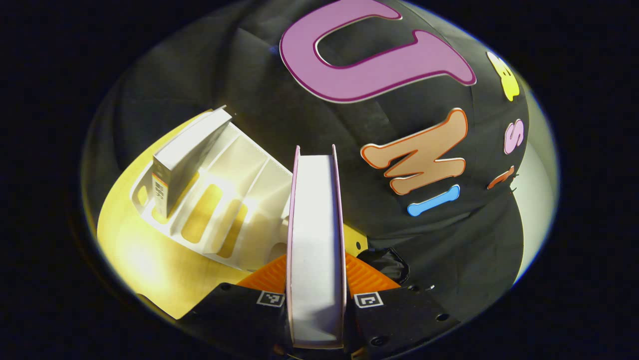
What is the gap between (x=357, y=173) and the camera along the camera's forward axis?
1.551ft

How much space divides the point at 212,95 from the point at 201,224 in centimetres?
38.8

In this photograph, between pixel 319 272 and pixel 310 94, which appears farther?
pixel 310 94

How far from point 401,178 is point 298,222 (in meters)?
0.473

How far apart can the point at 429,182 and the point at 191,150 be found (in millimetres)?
640

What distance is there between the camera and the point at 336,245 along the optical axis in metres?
0.085

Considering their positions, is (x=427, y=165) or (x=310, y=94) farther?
(x=427, y=165)

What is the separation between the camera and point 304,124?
0.361 m

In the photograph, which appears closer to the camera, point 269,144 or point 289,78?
point 289,78

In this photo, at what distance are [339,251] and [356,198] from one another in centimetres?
52.5

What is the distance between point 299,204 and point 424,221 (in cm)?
93.2

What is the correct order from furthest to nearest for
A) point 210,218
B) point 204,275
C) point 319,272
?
point 210,218
point 204,275
point 319,272

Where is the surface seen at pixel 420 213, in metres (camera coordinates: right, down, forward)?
(0.511, 0.179, 0.676)

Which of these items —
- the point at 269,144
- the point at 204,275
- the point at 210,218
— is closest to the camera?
the point at 204,275

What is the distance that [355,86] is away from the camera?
0.699 feet

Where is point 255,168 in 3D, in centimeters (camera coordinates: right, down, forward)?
(-14.2, -3.6, 33.5)

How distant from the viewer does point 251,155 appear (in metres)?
0.311

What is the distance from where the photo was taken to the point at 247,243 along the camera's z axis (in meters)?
0.331

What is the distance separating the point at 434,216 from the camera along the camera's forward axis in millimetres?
701

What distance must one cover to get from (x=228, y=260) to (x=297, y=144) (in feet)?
1.234

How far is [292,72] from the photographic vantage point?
238 millimetres

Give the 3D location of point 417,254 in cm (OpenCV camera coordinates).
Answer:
(71.2, 58.9, 88.8)

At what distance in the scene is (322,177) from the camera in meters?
0.107
